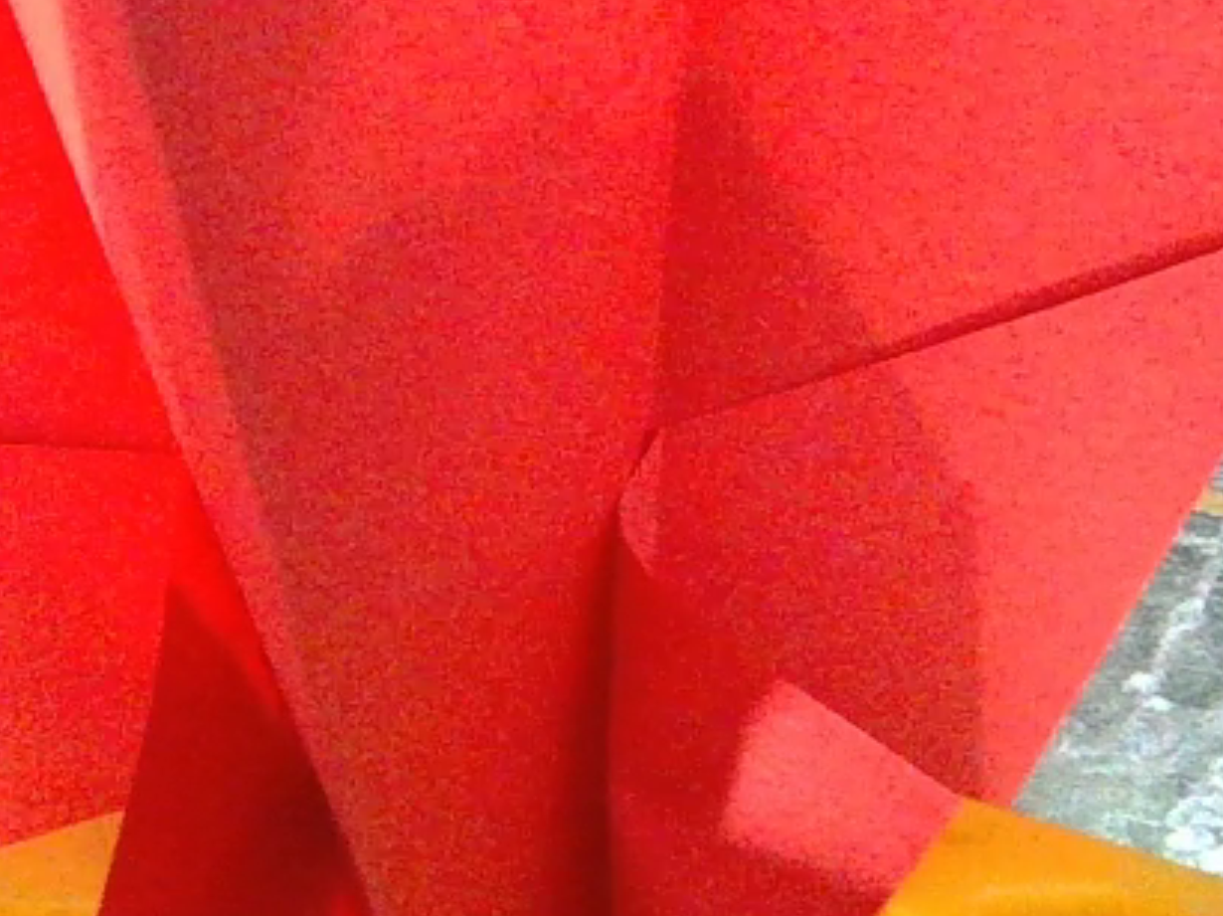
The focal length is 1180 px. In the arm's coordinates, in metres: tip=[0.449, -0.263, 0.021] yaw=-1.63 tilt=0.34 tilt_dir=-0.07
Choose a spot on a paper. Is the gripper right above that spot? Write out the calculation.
Paper: pixel (726, 171)
Where the gripper would land: (541, 836)
Error right in the picture ≈ 0.014 m
Error up in the picture ≈ 0.052 m
Picture right, in the arm's axes = (cos(yaw), sin(yaw)) = (cos(-1.63), sin(-1.63)) = (-0.059, -0.998)
Picture up, in the arm's axes = (-sin(yaw), cos(yaw)) = (0.998, -0.059)
Move = error right * picture right + error up * picture up = 0.014 * (-0.059, -0.998) + 0.052 * (0.998, -0.059) = (0.051, -0.017) m
New position = tip + move = (0.449, -0.263) + (0.051, -0.017) = (0.500, -0.280) m
Distance to move = sqrt(0.051^2 + (-0.017)^2) = 0.054 m
Lined up (within 0.02 m)? 0.054 >= 0.02, so no
